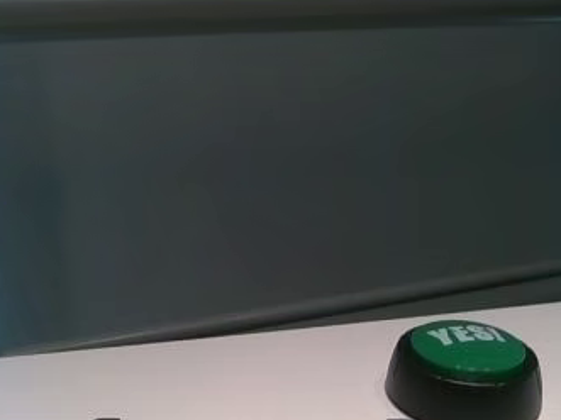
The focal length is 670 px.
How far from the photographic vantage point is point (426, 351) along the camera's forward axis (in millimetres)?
375

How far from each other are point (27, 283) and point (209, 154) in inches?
10.29

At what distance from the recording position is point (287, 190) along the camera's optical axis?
31.56 inches

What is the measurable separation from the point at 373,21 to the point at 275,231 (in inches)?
10.44

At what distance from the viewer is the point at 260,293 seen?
833 mm

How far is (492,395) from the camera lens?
35.3cm

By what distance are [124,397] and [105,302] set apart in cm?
41.8

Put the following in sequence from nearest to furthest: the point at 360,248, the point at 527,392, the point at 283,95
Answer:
the point at 527,392, the point at 283,95, the point at 360,248

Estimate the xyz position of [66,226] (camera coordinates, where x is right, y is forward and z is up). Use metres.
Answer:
(-0.246, 0.746, -0.018)

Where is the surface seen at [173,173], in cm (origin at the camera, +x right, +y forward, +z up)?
(-12.3, 75.9, 4.1)

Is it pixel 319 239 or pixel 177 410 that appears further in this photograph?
pixel 319 239

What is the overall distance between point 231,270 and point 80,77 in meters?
0.286

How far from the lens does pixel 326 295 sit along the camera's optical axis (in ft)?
2.821

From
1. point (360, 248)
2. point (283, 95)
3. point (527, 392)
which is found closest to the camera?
point (527, 392)

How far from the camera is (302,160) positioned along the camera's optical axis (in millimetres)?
797

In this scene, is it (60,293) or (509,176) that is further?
(509,176)

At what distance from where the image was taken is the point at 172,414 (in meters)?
0.369

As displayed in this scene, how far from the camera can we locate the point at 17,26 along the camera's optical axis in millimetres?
546

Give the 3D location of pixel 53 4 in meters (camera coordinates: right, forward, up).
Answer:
(-0.192, 0.557, 0.174)

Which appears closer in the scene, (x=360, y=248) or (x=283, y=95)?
(x=283, y=95)

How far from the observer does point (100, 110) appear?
0.719 m

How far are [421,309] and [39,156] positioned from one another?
0.525 m

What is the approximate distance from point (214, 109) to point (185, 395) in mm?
423
